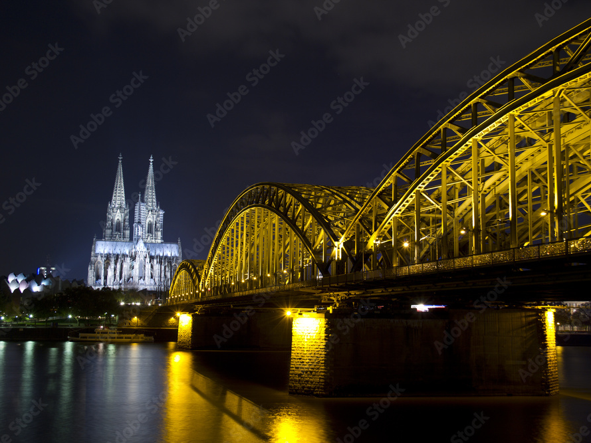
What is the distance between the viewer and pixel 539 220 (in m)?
40.6

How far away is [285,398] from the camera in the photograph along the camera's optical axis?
44.2 metres

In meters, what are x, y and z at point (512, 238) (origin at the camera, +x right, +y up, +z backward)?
(10.43, -0.83, -31.05)

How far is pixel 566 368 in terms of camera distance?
74136 millimetres

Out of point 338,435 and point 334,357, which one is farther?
point 334,357

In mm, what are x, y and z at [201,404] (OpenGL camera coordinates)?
(-6352, -12301, -43173)

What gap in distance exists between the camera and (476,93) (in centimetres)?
3544

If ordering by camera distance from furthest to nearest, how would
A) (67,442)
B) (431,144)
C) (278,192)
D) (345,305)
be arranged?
(278,192) > (345,305) > (431,144) > (67,442)

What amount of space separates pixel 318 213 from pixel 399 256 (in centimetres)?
1423

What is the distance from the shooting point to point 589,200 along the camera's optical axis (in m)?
41.4

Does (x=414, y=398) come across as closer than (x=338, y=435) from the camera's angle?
No

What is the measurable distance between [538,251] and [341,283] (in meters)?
18.5

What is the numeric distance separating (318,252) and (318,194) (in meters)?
5.72

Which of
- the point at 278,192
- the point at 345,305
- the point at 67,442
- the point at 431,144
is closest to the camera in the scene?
the point at 67,442

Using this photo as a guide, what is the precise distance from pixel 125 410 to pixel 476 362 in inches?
930

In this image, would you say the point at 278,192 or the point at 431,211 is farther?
the point at 278,192

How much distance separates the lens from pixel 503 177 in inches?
1603

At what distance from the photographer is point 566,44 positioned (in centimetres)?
3014

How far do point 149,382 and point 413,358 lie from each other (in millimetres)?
24089

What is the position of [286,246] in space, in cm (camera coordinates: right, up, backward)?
(-108, -293, -7449)

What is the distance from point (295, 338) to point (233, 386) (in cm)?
975

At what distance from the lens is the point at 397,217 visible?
144ft

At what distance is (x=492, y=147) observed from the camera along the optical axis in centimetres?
4001
